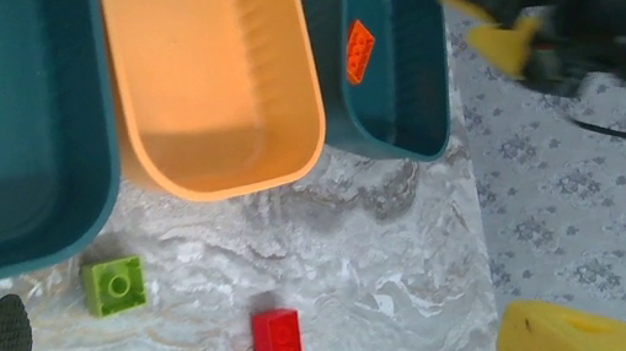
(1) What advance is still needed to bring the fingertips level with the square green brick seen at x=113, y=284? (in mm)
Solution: 164 millimetres
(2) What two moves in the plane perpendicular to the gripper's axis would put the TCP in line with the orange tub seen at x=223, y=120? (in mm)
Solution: 28 millimetres to the left, then 77 millimetres down
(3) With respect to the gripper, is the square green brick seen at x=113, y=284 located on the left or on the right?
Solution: left
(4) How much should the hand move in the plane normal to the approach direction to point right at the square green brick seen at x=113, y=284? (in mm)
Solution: 89 millimetres to the left, then 135 millimetres down
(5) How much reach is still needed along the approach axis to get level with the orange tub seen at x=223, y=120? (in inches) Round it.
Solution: 11 inches
